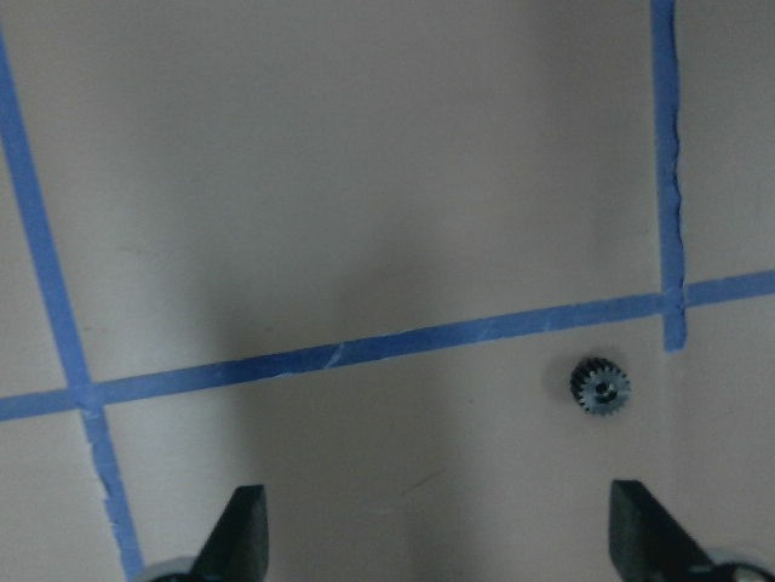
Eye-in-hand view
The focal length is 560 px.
1. Distance of the gear from the gripper fingertips in cm? No need to be exact.
Approx. 10 cm
